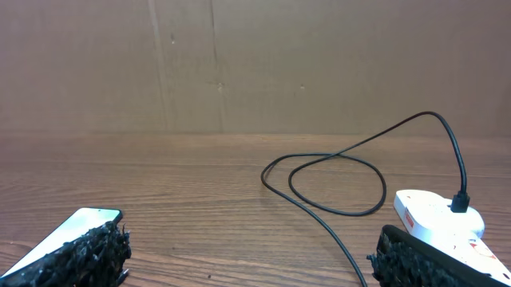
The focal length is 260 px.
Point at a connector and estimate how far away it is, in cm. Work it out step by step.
Location: (461, 198)
Edge pixels: (457, 212), (463, 193)
Size in the image = √((463 - 457)² + (212 - 193)²) = 20 px
True size ≈ 2.4 cm
Depth = focal length · true size / size in the image = 260 · 2.4 / 20 = 31.2 cm
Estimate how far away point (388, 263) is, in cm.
8.7
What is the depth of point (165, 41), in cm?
57.5
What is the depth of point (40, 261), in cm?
6.3
